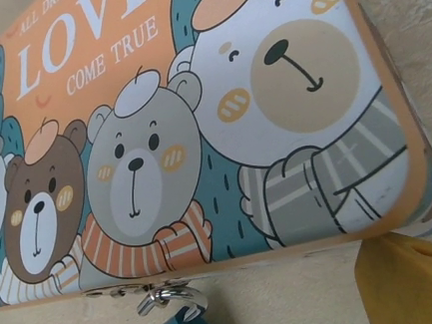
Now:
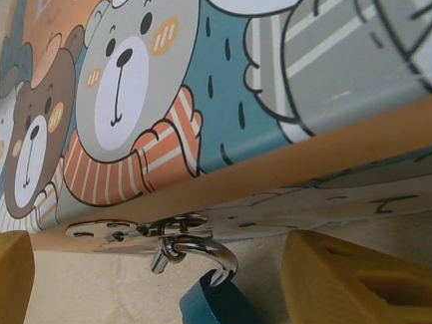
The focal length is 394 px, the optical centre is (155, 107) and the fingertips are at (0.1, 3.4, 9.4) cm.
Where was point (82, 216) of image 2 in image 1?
[105, 284]
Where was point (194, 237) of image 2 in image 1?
[173, 287]
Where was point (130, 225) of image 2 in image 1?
[139, 286]
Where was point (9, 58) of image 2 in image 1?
out of view
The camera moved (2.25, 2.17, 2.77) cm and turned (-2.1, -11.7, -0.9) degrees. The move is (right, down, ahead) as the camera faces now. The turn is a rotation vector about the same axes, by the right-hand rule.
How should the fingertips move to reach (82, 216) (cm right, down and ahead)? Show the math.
In image 1: (105, 284)
Lens distortion: small
Without the rotation = (105, 284) rotated by (2.1, 11.7, 0.9) degrees = (183, 266)
Shift in x = 183 − 82 = 101 px
Pixels from centre = 183 − 155 = 28 px
Depth = (focal length × move right − pixels from centre × move ahead) / shift = (394 × 2.25 − 28 × 2.77) / 101 = (886.5 − 77.56) / 101 = 808.94 / 101 = 8.0 cm
Right of the camera = (x − centre x) × depth / focal length = (82 − 155) × 8.0 / 394 = -1.5 cm
Down from the camera = (y − centre y) × depth / focal length = (216 − 107) × 8.0 / 394 = 2.2 cm
From the fingertips = (right, down, depth) − fingertips = (-1.5, 2.2, 8.0) − (0.1, 3.4, 9.4) = (-1.6, -1.2, -1.4) cm
Would closing now pinch that exact spot? maybe
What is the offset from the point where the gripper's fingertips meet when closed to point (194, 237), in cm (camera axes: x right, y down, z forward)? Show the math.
In image 1: (173, 287)
Lens distortion: small
Without the rotation = (173, 287) rotated by (2.1, 11.7, 0.9) degrees = (252, 276)
Shift in x = 252 − 194 = 58 px
Pixels from centre = 252 − 155 = 97 px
Depth = (focal length × move right − pixels from centre × move ahead) / shift = (394 × 2.25 − 97 × 2.77) / 58 = (886.5 − 268.69) / 58 = 617.81 / 58 = 10.7 cm
Right of the camera = (x − centre x) × depth / focal length = (194 − 155) × 10.7 / 394 = 1.1 cm
Down from the camera = (y − centre y) × depth / focal length = (237 − 107) × 10.7 / 394 = 3.5 cm
From the fingertips = (right, down, depth) − fingertips = (1.1, 3.5, 10.7) − (0.1, 3.4, 9.4) = (1.0, 0.1, 1.3) cm
Would closing now pinch that exact spot? maybe
